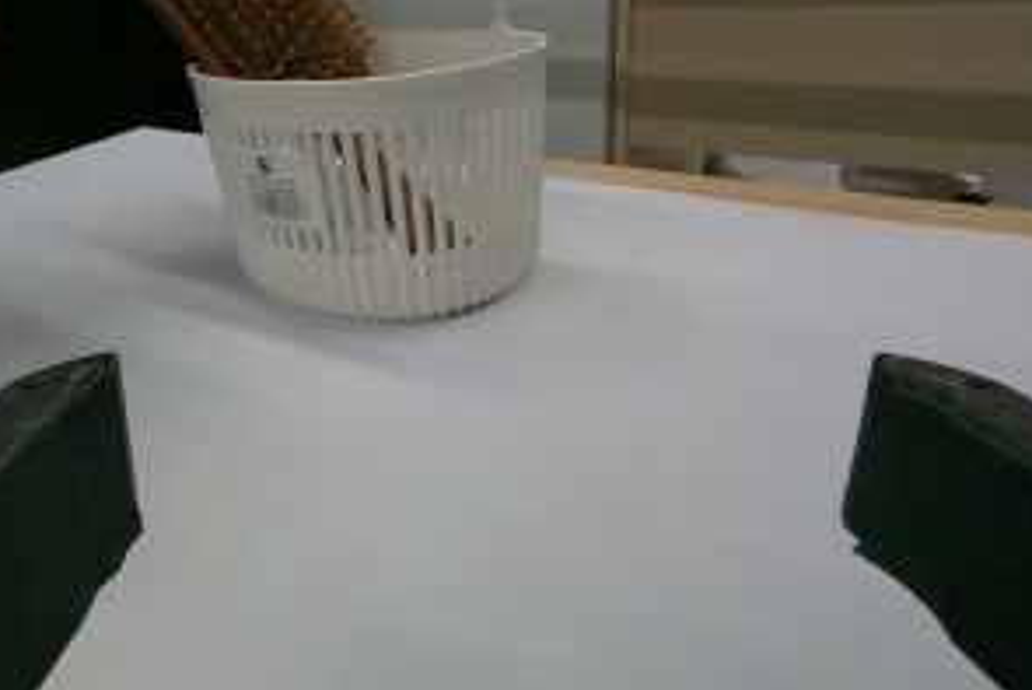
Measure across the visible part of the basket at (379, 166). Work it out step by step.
Physical span: about 15.0 cm
Edge pixels: (238, 243), (543, 64)
Span in pixels = sqrt((543 - 238)^2 + (243 - 64)^2) = 354 px
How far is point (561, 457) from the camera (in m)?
0.235
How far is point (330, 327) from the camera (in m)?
0.324
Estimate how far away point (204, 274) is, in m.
0.387
